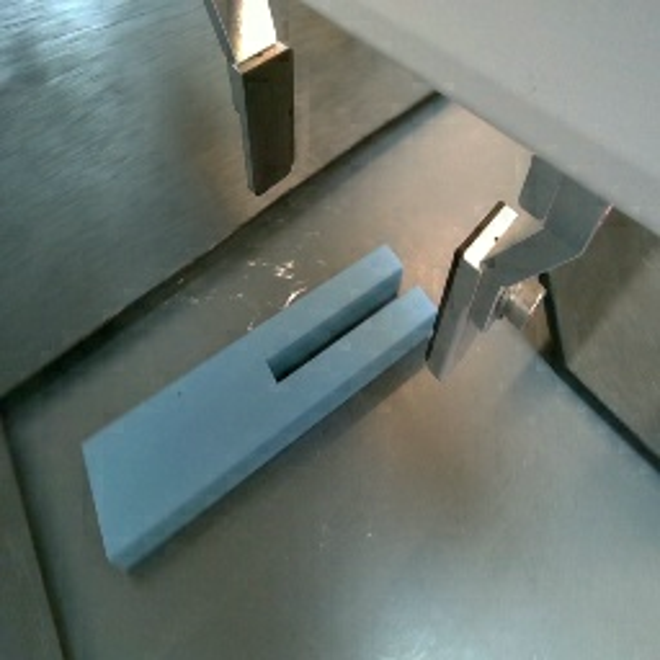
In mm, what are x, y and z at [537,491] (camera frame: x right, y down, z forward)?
(87, 48, 161)

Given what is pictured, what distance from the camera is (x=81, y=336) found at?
18.4 cm

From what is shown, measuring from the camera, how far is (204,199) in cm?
20.6

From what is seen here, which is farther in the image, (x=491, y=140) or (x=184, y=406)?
(x=491, y=140)

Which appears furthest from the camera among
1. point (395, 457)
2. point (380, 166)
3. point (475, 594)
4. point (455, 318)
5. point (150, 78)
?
point (380, 166)

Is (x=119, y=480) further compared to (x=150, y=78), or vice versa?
(x=150, y=78)

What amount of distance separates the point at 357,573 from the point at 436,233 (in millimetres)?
143

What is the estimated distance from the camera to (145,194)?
194 mm

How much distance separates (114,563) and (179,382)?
2.14 inches

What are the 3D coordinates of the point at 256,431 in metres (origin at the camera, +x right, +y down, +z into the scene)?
(-0.026, 0.029, 0.158)

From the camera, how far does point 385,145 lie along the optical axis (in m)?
0.261

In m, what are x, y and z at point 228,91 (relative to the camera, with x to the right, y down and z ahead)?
(-0.049, -0.095, 0.211)

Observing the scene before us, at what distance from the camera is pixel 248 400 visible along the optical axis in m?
0.164

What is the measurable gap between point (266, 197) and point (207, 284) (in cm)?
4.8

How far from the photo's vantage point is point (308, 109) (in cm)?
23.1

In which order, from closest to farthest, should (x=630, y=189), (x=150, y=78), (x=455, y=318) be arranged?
(x=630, y=189) → (x=455, y=318) → (x=150, y=78)

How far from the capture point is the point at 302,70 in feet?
0.752

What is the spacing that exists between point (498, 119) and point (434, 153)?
206mm

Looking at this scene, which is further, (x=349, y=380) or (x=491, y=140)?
(x=491, y=140)

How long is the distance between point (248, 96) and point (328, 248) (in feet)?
0.332

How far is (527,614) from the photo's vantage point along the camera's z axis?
14.2cm

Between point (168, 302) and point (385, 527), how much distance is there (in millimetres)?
133

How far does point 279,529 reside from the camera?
15.5 cm
